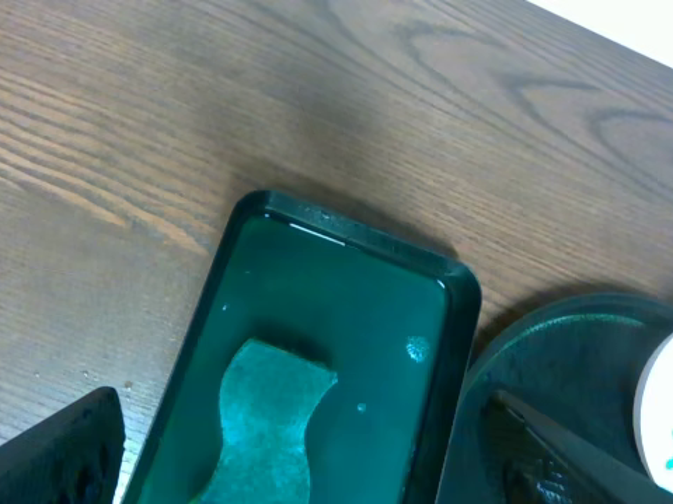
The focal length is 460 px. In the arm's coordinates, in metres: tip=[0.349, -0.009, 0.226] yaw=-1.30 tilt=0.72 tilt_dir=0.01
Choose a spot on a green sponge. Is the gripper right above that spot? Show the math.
Green sponge: at (275, 385)
Going straight down, the gripper lands at: (228, 378)
Offset right in the picture ≈ 0.031 m
Offset up in the picture ≈ -0.004 m
Picture right, in the arm's axes = (cos(yaw), sin(yaw)) = (cos(-1.30), sin(-1.30)) = (0.267, -0.964)
Picture up, in the arm's axes = (-sin(yaw), cos(yaw)) = (0.964, 0.267)
Move = offset right * picture right + offset up * picture up = 0.031 * (0.267, -0.964) + (-0.004) * (0.964, 0.267) = (0.004, -0.031) m
Target = tip + move = (0.349, -0.009) + (0.004, -0.031) = (0.353, -0.040) m
Distance to move = sqrt(0.004^2 + (-0.031)^2) = 0.031 m
Lined up (within 0.02 m)? 0.031 >= 0.02, so no
